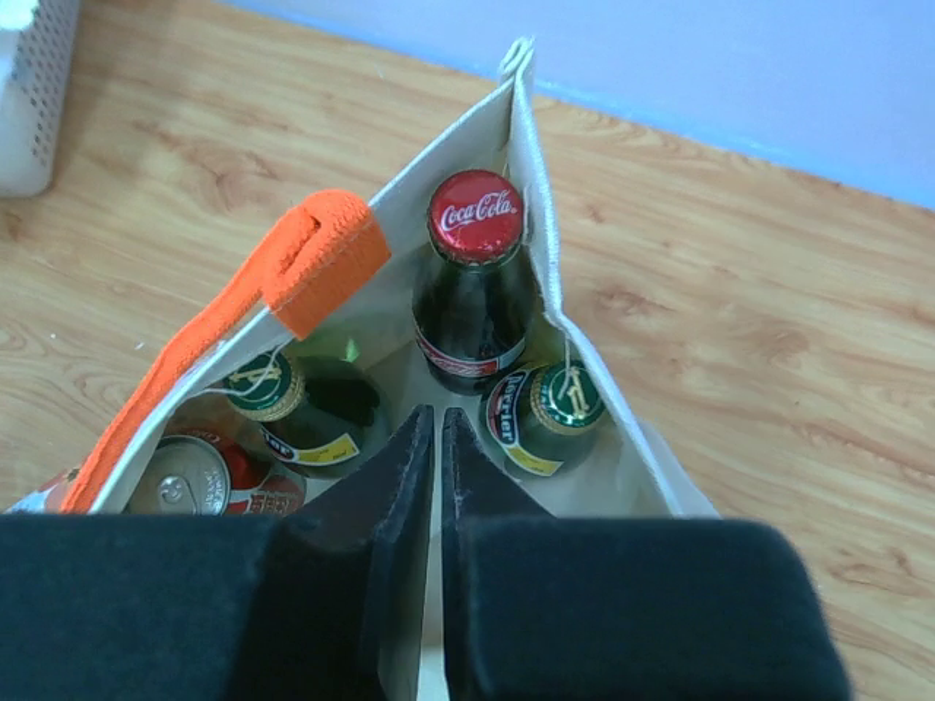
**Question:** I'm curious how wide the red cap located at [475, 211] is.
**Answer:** 2.6cm

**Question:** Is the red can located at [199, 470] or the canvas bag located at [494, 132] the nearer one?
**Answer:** The canvas bag

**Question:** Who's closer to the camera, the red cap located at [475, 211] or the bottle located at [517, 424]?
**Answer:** The red cap

